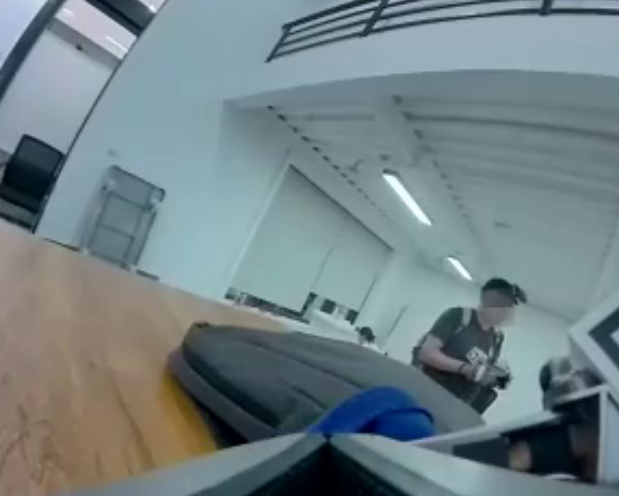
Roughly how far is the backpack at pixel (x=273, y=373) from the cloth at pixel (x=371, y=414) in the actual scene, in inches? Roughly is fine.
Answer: About 6 inches.
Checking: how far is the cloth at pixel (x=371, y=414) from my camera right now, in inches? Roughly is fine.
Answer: About 8 inches.
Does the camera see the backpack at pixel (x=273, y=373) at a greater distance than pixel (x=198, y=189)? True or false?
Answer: False.
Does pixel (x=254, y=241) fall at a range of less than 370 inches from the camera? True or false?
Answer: True.
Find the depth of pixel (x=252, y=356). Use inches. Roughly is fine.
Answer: About 14 inches.
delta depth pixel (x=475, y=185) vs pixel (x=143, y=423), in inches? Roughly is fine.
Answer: About 118 inches.
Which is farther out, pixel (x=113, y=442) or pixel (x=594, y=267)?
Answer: Pixel (x=594, y=267).
